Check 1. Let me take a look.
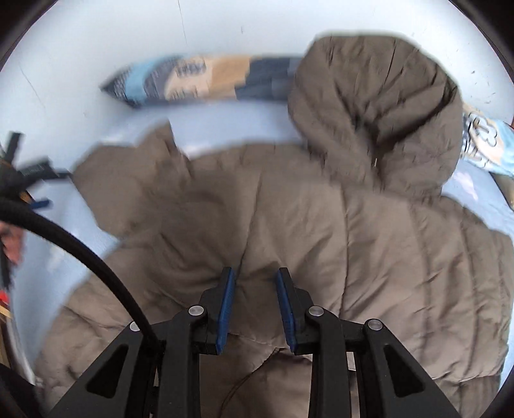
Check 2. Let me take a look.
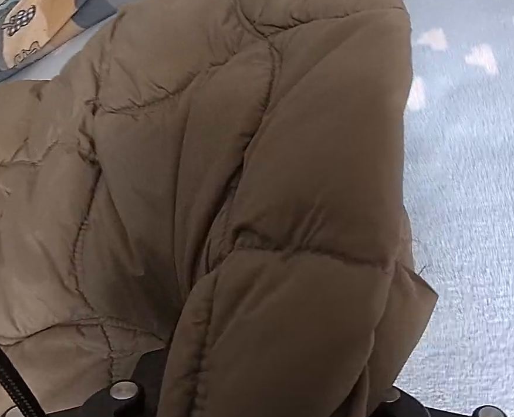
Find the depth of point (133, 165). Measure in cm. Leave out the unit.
12.6
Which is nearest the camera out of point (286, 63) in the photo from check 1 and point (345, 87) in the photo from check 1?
point (345, 87) in the photo from check 1
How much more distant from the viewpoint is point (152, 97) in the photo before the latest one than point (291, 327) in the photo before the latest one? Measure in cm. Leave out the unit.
48.0
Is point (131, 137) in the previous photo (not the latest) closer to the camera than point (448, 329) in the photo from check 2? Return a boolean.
False
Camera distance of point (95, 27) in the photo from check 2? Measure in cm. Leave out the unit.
65.3
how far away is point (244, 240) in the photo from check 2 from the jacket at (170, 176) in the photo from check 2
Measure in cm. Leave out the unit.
4.8
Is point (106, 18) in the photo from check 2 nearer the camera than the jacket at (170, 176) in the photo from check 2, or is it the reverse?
jacket at (170, 176) in the photo from check 2
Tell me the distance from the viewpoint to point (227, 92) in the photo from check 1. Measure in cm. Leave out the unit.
49.3
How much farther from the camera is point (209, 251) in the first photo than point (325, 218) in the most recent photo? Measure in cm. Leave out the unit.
5.2
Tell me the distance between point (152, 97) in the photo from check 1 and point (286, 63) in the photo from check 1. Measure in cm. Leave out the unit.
48.1
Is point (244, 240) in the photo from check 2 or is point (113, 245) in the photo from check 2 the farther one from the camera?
point (113, 245) in the photo from check 2
